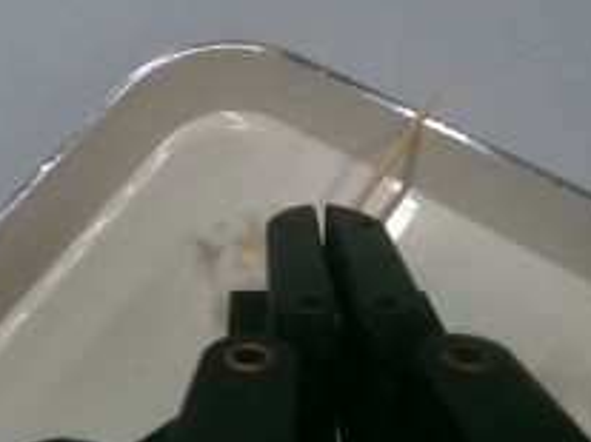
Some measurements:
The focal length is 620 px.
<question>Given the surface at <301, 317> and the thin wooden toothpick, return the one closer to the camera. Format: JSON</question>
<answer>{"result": "surface at <301, 317>"}</answer>
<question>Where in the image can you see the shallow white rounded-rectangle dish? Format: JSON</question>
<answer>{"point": [78, 149]}</answer>
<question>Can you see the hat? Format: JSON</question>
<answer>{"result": false}</answer>
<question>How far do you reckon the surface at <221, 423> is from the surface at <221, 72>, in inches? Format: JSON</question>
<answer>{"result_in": 4.3}</answer>
